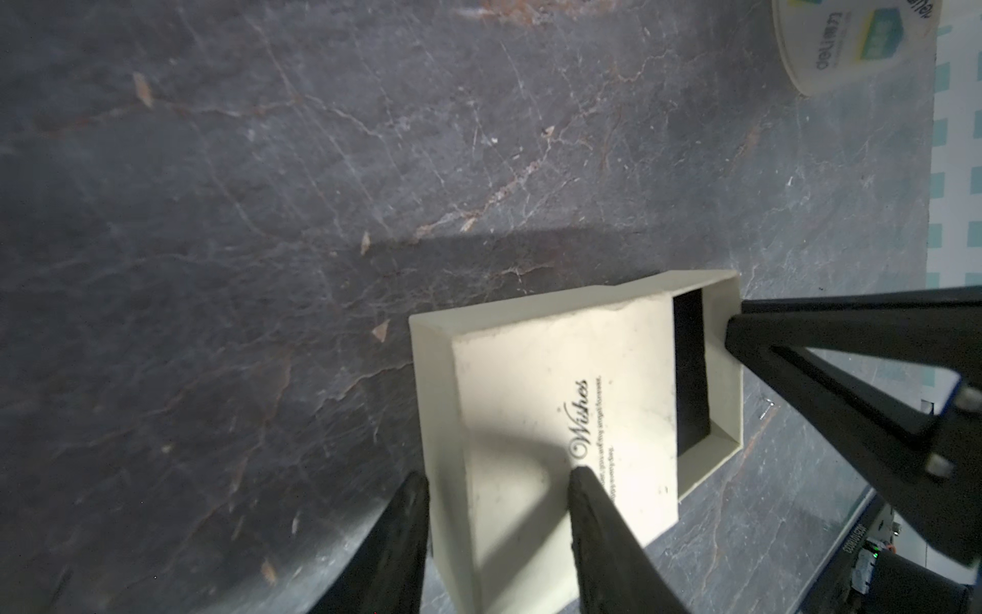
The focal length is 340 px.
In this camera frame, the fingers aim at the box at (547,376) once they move up.
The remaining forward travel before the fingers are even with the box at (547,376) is 0.9 cm.
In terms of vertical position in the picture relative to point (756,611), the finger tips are further up.
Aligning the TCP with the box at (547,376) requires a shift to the right.
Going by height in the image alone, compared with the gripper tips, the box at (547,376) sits higher.
